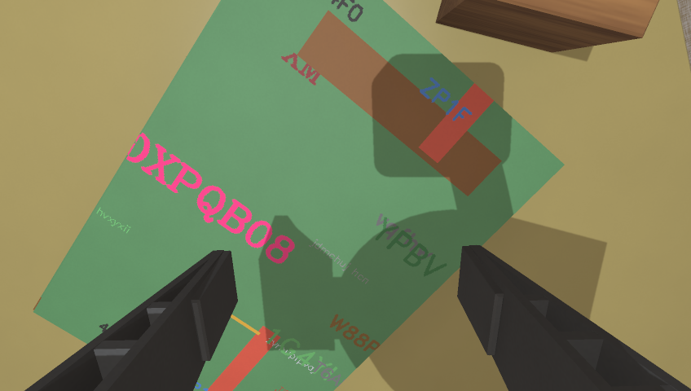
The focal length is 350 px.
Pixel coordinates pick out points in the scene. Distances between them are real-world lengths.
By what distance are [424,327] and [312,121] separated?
0.13 m

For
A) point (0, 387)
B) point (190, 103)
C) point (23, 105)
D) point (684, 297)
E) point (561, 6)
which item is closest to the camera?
point (561, 6)

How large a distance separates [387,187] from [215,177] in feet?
0.24

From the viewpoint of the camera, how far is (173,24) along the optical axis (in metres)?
0.15

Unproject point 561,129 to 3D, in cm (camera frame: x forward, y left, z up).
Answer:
(16.3, -10.0, 3.0)

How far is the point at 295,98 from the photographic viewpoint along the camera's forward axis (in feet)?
0.46

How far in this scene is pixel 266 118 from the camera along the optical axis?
5.56 inches

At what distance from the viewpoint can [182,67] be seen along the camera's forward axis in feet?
0.45

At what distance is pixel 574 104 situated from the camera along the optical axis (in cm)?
16.0

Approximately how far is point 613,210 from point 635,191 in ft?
0.04

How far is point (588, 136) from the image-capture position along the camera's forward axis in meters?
0.16

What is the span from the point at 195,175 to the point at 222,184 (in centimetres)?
1.2

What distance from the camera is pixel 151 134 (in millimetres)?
145

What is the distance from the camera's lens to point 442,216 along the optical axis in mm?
151

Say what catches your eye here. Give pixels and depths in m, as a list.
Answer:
- book (301, 189): 0.150 m

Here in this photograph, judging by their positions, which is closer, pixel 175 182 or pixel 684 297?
pixel 175 182

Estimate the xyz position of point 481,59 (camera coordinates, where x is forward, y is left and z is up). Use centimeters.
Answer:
(15.5, -6.0, 6.0)

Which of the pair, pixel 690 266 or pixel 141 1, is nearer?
pixel 141 1
